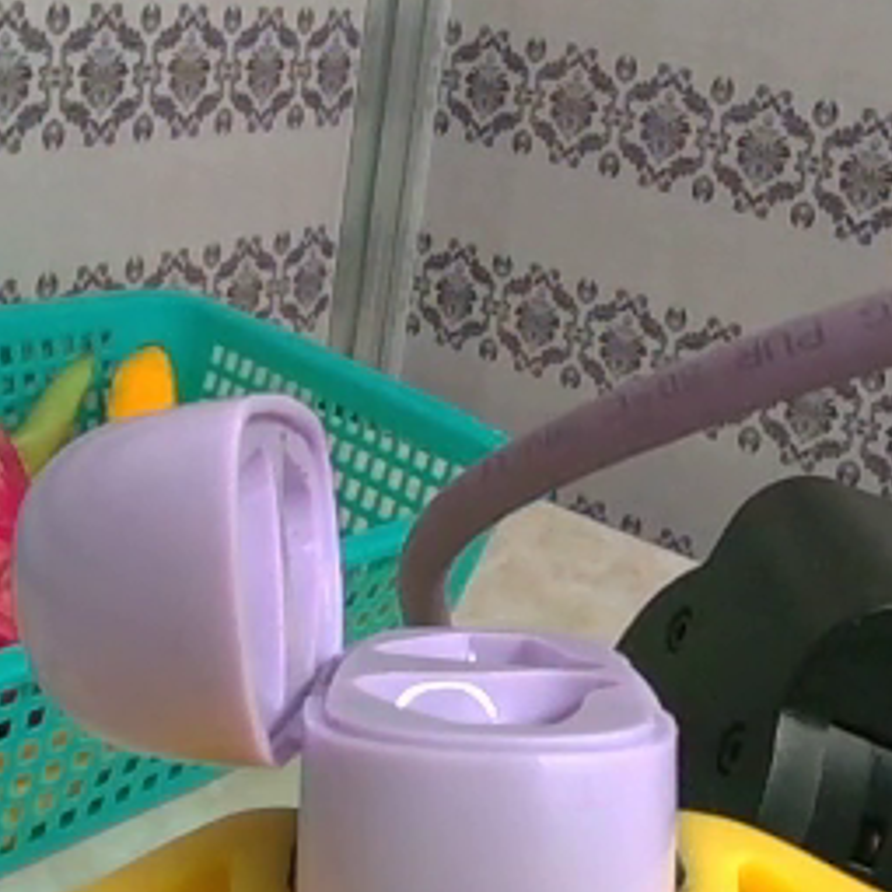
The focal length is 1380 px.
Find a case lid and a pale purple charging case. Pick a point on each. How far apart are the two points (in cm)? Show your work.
Case lid: at (180, 589), depth ≈ 7.8 cm
Pale purple charging case: at (487, 774), depth ≈ 6.5 cm
Offset across the image ≈ 1.9 cm
Depth offset = 7.8 − 6.5 = 1.3 cm
Straight-line distance = √(offset across the image² + depth offset²) = √(1.9² + 1.3²) = 2.3 cm
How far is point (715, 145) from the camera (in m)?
0.763
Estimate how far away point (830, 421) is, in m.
0.761
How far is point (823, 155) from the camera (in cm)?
73.1
